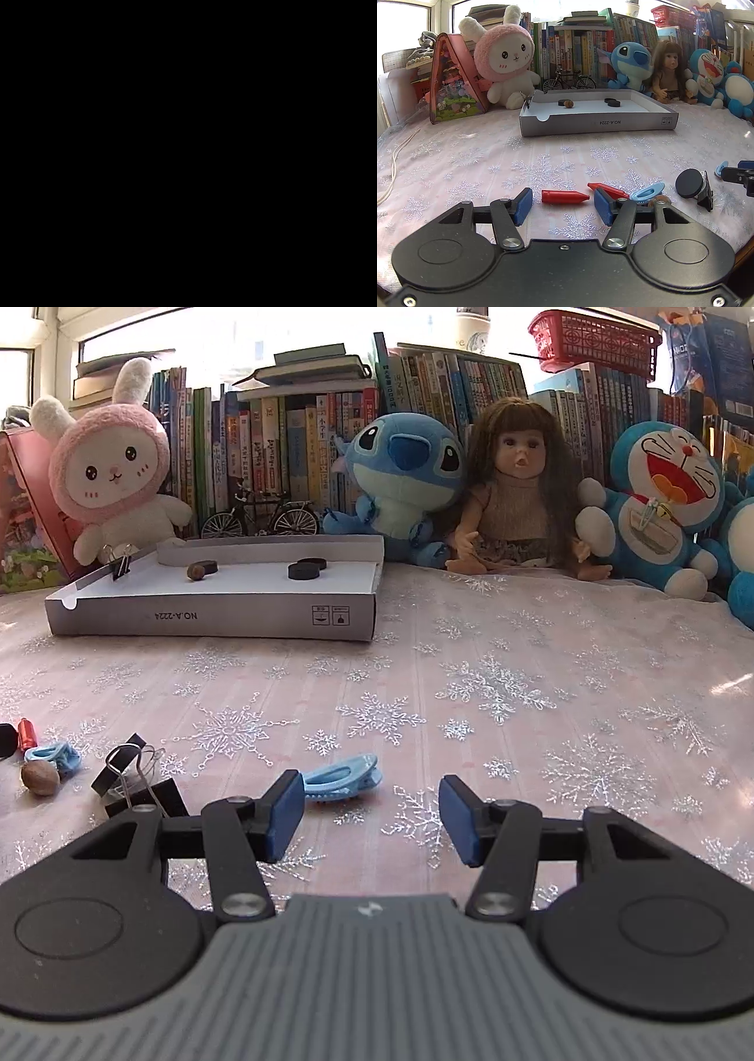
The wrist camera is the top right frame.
please estimate depth for the grey cardboard tray at (598, 123)
Tell me briefly.
Roughly 28.4 cm.

Determine whether the spot at (669, 39) is positioned at a distance of less than 40 cm from the camera. Return a boolean.
false

Camera-wise, the spot at (480, 233) or the light-blue clip at (648, 192), which is closer? Tell me briefly.
The nearer one is the spot at (480, 233).

So how far away from us is the spot at (481, 82) in this picture? Tell me briefly.
The depth is 41.3 cm.

how far away is the spot at (585, 75) from the camera in this shot
Tell me briefly.
Close to 55.6 cm.

The spot at (445, 42): more than 60 cm from the lens or not? Return a boolean.
false

